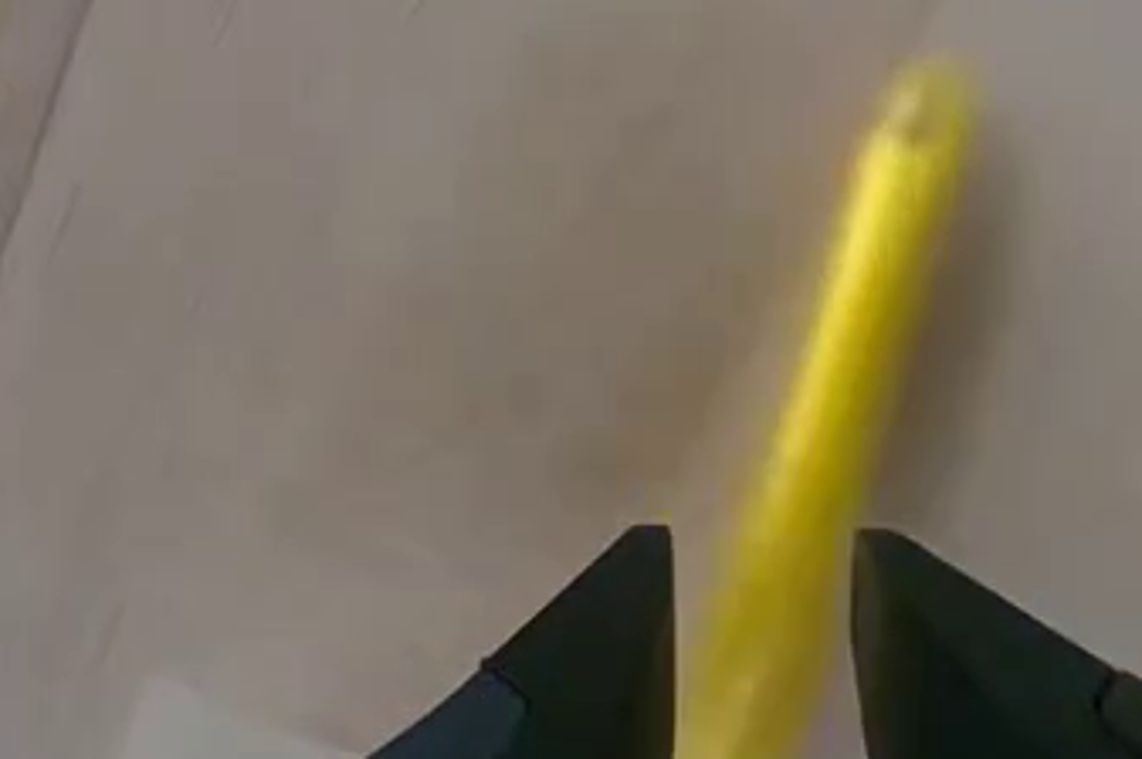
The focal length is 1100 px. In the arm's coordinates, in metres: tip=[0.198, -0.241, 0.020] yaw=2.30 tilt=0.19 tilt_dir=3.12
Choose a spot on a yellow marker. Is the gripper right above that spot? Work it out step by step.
Yellow marker: at (825, 387)
Going straight down, the gripper lands at: (746, 530)
Offset right in the image ≈ 0.010 m
Offset up in the image ≈ 0.017 m
Image right, in the arm's axes = (cos(yaw), sin(yaw)) = (cos(2.30), sin(2.30)) = (-0.666, 0.746)
Image up, in the arm's axes = (-sin(yaw), cos(yaw)) = (-0.746, -0.666)
Move = offset right · image right + offset up · image up = 0.010 · (-0.666, 0.746) + 0.017 · (-0.746, -0.666) = (-0.019, -0.004) m
Target = tip + move = (0.198, -0.241) + (-0.019, -0.004) = (0.179, -0.245) m
Length of the move = √((-0.019)² + (-0.004)²) = 0.019 m
Lined up (within 0.02 m)? 0.019 < 0.02, so yes
